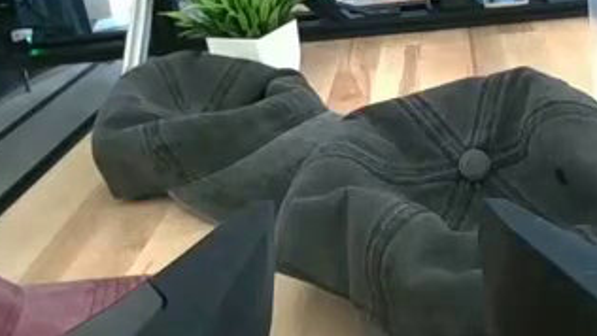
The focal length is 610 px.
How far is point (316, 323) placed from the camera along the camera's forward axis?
1.085 ft

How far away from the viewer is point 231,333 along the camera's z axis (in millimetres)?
75

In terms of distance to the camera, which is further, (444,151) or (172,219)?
(172,219)

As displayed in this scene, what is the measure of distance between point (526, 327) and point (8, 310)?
0.296 meters

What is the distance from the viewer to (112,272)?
1.310ft

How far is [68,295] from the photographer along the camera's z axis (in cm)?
34.2

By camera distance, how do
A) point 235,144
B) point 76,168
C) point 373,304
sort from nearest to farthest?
point 373,304 → point 235,144 → point 76,168

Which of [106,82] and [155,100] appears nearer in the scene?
[155,100]

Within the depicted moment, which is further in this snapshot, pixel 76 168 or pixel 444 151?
pixel 76 168

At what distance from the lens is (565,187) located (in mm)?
273

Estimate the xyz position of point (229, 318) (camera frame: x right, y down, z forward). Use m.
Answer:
(-0.008, 0.018, 0.075)

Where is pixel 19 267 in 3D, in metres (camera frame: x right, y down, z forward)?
(-0.185, 0.065, 0.423)

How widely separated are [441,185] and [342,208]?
54mm

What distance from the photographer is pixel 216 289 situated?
0.073 metres

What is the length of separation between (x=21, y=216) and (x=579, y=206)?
401mm

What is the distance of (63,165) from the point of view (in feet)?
1.804

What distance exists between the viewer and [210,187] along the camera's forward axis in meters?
0.422

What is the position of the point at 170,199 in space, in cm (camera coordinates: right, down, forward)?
(-9.4, 2.3, 46.5)

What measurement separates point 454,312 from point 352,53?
1.571 feet

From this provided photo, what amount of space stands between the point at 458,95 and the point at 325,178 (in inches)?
3.18

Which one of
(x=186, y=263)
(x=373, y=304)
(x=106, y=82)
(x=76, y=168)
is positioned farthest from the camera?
(x=106, y=82)

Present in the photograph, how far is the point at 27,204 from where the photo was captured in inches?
19.61

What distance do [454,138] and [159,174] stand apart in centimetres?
22.5
